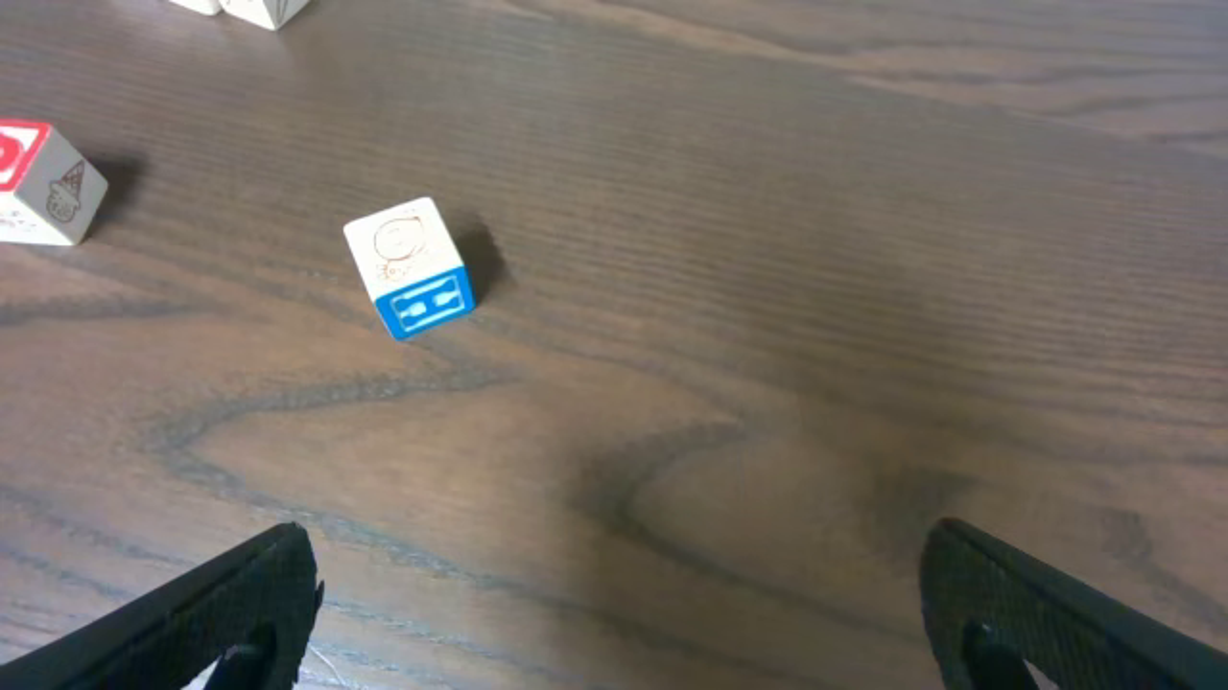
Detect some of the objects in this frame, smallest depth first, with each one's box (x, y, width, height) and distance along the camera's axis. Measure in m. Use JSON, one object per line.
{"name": "white toy block", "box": [343, 197, 131, 142], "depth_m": 0.194}
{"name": "white toy block", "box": [0, 119, 107, 126], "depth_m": 0.209}

